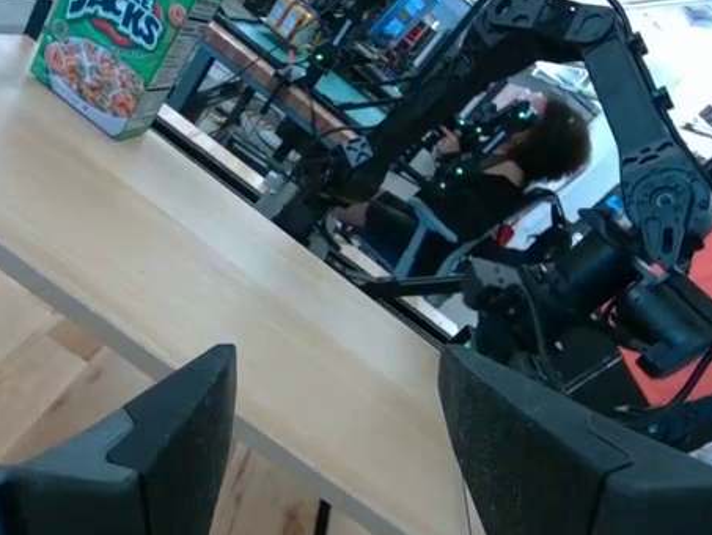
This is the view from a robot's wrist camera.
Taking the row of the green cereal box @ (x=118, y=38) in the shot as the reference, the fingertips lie below it.
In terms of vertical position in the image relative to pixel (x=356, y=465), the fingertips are further up.
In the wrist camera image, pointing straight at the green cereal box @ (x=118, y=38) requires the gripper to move up.
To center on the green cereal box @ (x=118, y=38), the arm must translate left.
